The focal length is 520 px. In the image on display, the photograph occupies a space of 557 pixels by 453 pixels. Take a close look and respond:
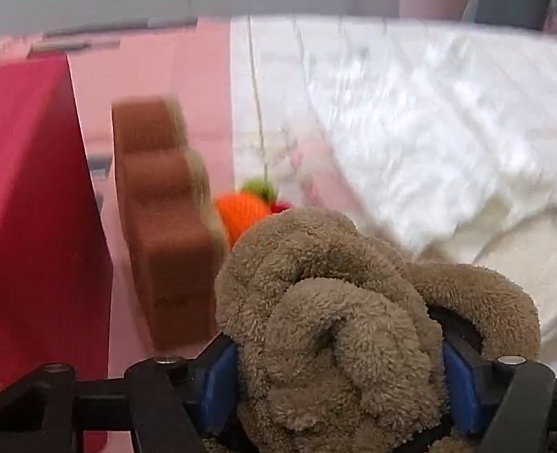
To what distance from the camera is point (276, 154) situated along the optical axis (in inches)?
14.64

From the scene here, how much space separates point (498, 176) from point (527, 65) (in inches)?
14.06

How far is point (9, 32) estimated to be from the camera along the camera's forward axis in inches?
61.36

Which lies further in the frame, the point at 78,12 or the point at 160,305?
the point at 78,12

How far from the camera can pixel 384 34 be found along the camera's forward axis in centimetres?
55.5

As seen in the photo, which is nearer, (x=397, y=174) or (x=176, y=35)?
(x=397, y=174)

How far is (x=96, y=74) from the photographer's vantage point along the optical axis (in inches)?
18.05

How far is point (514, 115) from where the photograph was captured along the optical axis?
436 millimetres

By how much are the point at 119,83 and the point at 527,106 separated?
38.8 cm

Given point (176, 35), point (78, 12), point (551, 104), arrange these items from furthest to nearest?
point (78, 12) → point (176, 35) → point (551, 104)

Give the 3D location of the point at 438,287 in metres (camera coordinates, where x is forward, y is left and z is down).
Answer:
(0.128, -0.041, 0.016)

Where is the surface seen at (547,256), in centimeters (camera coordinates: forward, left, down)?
(25.4, -14.5, 1.7)

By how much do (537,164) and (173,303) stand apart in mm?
209

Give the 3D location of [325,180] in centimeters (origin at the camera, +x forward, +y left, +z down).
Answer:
(30.9, -2.8, -2.8)

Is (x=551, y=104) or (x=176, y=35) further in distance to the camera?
(x=176, y=35)

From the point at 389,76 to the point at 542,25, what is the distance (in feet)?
5.48

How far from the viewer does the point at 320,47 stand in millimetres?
517

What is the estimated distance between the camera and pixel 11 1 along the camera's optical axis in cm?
148.8

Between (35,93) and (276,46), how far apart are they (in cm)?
35.6

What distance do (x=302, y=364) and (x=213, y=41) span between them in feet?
1.54

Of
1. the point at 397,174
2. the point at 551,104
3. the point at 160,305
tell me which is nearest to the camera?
the point at 160,305

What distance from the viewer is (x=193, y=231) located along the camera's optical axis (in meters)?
0.21

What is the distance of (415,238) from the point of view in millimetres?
250
